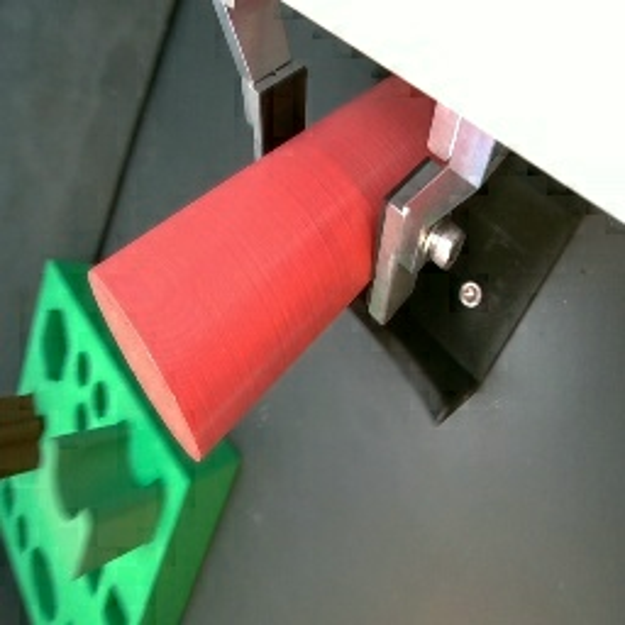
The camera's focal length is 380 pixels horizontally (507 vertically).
Quick one: depth of the surface at (159, 242) (centimetres)? Round it.

10

depth from camera for the surface at (93, 369)
Report lengths in centimetres. Round it.

30

Which is nearest the camera out of the surface at (418, 145) and the surface at (543, 599)?

surface at (418, 145)

